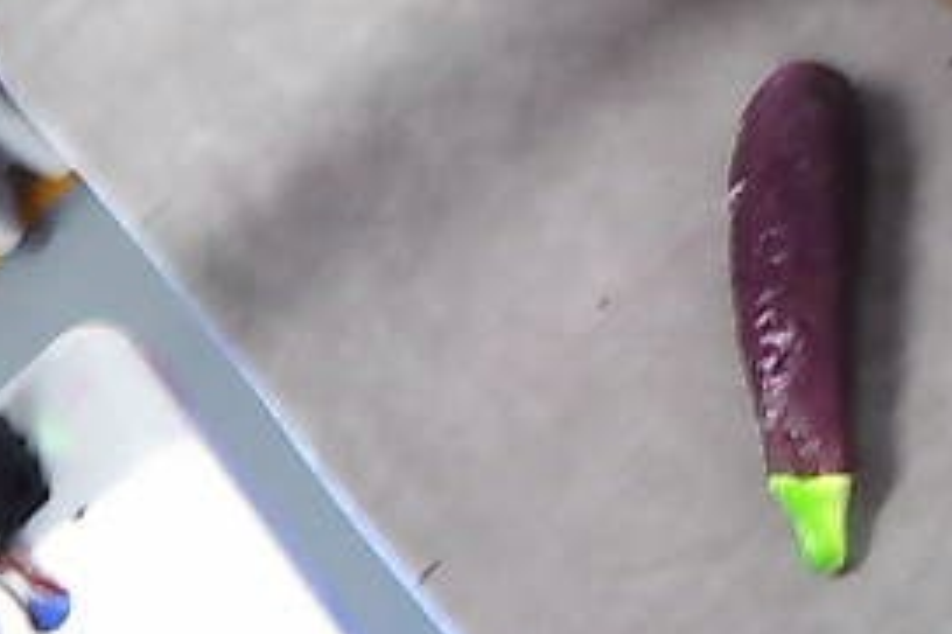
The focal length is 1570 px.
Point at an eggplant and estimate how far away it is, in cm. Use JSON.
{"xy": [796, 166], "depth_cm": 49.1}
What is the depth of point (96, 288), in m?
1.780
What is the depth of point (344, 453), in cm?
56.1
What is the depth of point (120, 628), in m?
0.566
